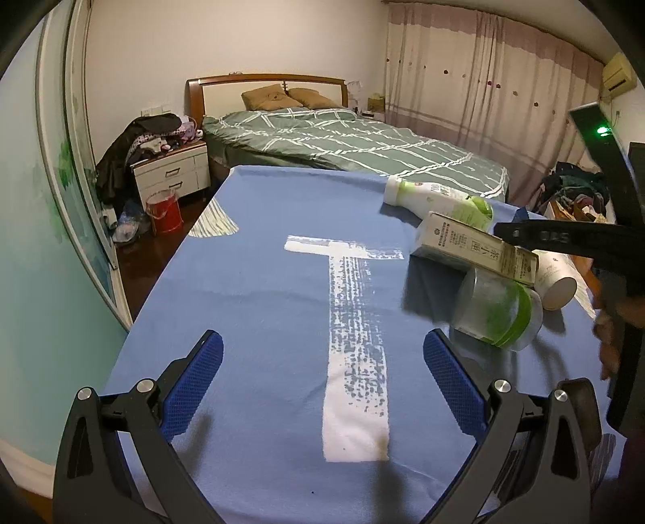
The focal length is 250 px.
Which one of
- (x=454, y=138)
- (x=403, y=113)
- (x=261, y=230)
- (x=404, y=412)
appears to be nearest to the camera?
(x=404, y=412)

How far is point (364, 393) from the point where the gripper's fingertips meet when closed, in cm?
5.5

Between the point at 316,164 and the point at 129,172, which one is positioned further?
the point at 129,172

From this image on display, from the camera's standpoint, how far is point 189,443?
0.337 ft

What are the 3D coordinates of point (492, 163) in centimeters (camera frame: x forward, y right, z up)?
(166.4, 152.6, 90.7)

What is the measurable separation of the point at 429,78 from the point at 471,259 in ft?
11.082

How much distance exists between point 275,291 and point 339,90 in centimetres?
314.0

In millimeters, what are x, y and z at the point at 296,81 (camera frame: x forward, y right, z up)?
(2056, -248, 1921)

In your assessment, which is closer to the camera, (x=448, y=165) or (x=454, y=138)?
(x=448, y=165)

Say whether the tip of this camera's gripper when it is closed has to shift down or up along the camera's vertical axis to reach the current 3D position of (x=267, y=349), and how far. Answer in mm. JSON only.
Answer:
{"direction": "down", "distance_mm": 23}

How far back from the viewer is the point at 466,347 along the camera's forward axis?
0.167m

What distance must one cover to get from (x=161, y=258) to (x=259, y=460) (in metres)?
1.554

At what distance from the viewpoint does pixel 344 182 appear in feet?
1.135

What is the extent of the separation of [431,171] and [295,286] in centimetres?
116.7

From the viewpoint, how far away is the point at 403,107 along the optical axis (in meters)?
2.677

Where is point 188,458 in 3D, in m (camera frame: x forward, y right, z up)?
(0.095, -0.076, -0.111)

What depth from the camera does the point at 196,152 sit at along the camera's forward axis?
151.0cm

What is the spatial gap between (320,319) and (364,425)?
0.278 ft

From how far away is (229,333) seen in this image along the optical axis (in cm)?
16.7

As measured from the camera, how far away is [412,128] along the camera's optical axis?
9.019 feet

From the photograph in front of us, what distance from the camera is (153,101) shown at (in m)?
1.315

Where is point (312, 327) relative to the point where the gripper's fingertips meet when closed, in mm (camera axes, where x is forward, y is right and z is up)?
(48, -5, -10)

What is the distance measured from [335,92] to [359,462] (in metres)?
3.217

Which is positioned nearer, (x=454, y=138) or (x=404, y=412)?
(x=404, y=412)

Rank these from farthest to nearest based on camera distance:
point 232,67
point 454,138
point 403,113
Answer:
point 403,113 > point 454,138 > point 232,67

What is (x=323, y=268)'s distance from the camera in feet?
0.744

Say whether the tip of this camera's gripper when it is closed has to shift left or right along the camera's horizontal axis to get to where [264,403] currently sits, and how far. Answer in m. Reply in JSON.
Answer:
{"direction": "left", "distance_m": 0.033}
